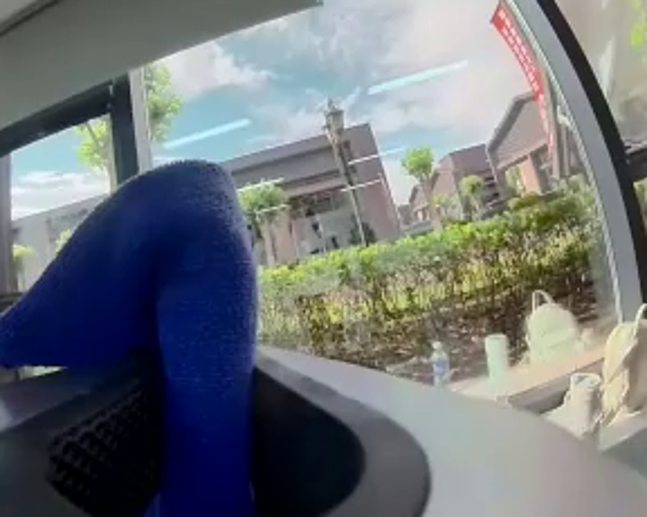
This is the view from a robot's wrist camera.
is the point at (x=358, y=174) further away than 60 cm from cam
Yes

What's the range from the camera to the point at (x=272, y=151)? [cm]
112 cm

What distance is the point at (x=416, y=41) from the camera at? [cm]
112 cm

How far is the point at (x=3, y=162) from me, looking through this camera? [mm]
1117 mm

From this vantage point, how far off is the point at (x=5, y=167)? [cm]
112 cm

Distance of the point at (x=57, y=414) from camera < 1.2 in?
No

